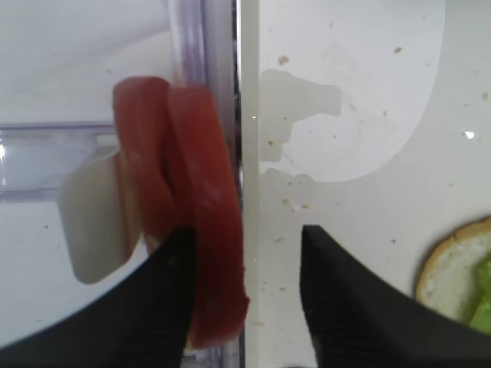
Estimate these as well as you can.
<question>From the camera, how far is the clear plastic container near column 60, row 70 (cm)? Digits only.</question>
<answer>14.6</answer>
